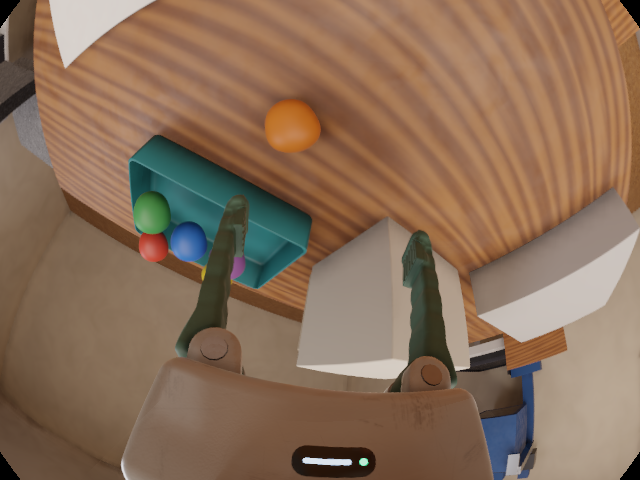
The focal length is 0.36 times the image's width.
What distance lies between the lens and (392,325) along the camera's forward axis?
0.18 metres

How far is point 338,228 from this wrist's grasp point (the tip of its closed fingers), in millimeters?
115

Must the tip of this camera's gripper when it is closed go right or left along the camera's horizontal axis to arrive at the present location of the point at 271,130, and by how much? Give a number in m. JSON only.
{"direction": "left", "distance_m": 0.043}

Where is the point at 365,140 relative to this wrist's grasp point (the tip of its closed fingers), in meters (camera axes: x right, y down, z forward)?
(0.033, -0.080, 0.013)

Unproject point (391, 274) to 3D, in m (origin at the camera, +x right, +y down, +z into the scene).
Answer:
(0.069, 0.033, 0.213)

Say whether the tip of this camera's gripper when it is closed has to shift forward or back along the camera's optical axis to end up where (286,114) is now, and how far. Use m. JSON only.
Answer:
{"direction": "back", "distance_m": 0.029}

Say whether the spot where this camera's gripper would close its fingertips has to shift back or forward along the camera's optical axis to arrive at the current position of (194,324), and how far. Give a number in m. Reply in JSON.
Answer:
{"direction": "back", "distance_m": 0.105}

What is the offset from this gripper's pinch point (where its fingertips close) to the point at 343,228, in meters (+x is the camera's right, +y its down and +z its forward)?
(0.022, -0.006, 0.113)

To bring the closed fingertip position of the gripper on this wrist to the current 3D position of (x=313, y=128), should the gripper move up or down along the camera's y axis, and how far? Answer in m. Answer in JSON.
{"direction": "up", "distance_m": 0.073}

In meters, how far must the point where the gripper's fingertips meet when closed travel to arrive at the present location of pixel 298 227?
0.08

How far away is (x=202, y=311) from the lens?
78 millimetres

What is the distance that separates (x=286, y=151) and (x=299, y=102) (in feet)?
0.13

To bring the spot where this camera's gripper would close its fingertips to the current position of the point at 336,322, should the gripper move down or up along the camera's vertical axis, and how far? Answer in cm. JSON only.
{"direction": "down", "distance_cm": 10.1}

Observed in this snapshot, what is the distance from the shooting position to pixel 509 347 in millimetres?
950

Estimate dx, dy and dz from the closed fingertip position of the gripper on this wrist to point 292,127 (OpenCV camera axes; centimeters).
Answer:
(-2.7, -7.2, -2.6)

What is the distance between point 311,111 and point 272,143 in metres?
0.04

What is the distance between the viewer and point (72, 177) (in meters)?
0.25

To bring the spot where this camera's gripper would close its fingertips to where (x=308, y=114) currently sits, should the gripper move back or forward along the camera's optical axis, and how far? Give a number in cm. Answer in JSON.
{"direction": "back", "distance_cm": 2.5}

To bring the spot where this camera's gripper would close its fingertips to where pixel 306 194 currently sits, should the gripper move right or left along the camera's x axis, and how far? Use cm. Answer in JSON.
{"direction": "left", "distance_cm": 2.2}

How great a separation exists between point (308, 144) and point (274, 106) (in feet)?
0.13
